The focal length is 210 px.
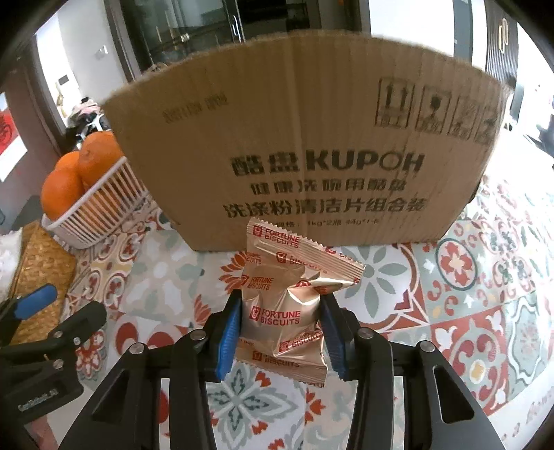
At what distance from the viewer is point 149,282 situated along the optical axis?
0.175 metres

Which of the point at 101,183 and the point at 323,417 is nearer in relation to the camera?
the point at 323,417

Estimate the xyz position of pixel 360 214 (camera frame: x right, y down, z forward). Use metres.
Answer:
(0.052, -0.016, 0.131)

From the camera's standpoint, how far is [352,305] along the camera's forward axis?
0.141m

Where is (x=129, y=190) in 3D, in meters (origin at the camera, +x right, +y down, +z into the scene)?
(-0.196, -0.063, 0.222)

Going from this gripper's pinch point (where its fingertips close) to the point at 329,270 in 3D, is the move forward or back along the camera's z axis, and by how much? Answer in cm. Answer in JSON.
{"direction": "back", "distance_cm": 2.5}

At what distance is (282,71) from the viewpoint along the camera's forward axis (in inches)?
2.47

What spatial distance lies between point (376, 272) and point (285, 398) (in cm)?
11.3

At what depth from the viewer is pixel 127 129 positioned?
0.079 metres

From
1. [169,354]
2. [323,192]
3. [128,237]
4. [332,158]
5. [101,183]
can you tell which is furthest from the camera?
[128,237]

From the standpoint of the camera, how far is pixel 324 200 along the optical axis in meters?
0.122

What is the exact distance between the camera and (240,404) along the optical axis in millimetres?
109

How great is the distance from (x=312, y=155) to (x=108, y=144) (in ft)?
0.788

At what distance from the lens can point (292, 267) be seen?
0.356ft

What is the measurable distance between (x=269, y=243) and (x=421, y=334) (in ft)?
0.414

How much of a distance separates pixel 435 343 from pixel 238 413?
146 millimetres

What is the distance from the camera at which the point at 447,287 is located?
132 millimetres

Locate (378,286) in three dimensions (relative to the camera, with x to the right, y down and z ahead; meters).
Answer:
(0.074, 0.036, 0.146)

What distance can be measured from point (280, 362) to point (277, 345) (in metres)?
0.016

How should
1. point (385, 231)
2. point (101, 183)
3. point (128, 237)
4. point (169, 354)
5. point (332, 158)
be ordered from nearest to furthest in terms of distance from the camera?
point (169, 354), point (332, 158), point (385, 231), point (101, 183), point (128, 237)

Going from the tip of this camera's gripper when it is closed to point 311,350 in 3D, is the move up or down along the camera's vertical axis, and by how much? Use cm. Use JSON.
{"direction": "down", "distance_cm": 1.9}

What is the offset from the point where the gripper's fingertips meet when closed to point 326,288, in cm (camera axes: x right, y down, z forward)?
(2.2, -1.2, -2.9)

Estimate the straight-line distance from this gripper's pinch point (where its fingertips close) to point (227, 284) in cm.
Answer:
5.6

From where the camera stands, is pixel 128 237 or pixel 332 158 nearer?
pixel 332 158

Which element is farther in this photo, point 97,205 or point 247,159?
point 97,205

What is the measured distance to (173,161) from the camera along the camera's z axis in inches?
3.91

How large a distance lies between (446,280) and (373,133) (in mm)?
137
